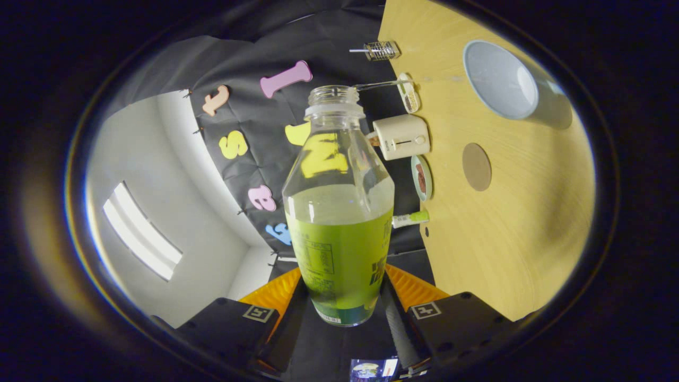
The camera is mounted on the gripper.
Question: From the camera's point of view, is the surface at (357, 303) or the round brown coaster near (476, 166) farther away?
Answer: The round brown coaster near (476, 166), it's more distant.

Question: From the camera's point of view, is the surface at (232, 219) or the bottle near (339, 212) farther away?
Answer: The surface at (232, 219), it's more distant.

Question: From the camera's point of view, is the cream toaster near (401, 136) or the surface at (290, 155) farther away?
Answer: The surface at (290, 155), it's more distant.

Question: From the camera's point of view, is the surface at (445, 153) or the surface at (361, 158) farther away?
Answer: The surface at (445, 153), it's more distant.

Question: From the camera's point of view, is the surface at (473, 162) or the surface at (247, 263) farther away?
Answer: The surface at (247, 263), it's more distant.

Question: Measure the straight-line distance from the surface at (473, 162) to the round brown coaster near (476, 166).
Answer: My estimate is 0.017 metres.

Question: how far away is the cream toaster near (401, 136) from the bottle near (339, 212)
Answer: About 0.542 metres apart.

